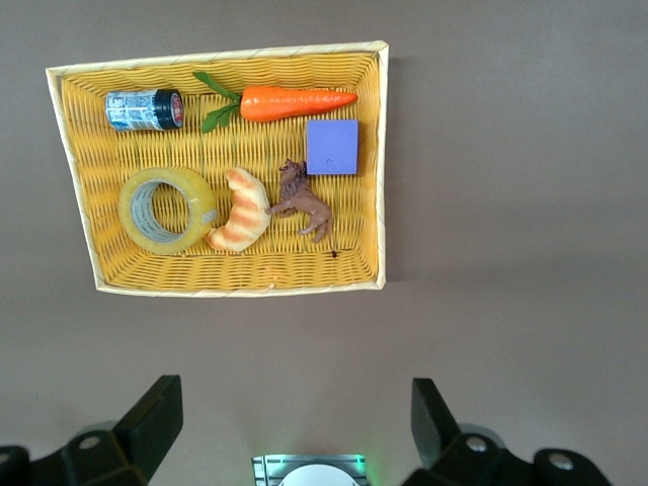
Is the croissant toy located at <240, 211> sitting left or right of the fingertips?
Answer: Left.
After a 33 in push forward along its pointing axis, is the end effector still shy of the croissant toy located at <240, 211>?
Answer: No.
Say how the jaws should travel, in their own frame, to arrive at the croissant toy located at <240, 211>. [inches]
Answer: Left 3.9 in; up 2.5 in; forward 14.2 in.
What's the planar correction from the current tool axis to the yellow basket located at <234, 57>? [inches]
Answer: Left 3.5 in; up 9.3 in.
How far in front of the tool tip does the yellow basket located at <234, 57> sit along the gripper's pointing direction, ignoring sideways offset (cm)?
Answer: 30.0 cm.
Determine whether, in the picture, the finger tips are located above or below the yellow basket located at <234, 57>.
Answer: Below.
